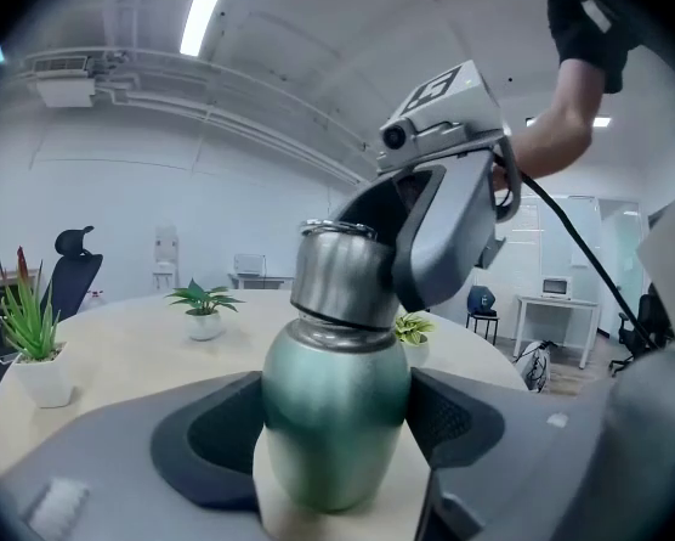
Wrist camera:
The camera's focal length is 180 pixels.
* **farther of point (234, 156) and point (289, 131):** point (289, 131)
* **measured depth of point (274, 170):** 2.8 m
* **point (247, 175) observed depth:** 2.4 m
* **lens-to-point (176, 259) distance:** 1.8 m
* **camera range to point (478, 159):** 0.1 m
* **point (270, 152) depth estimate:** 2.7 m
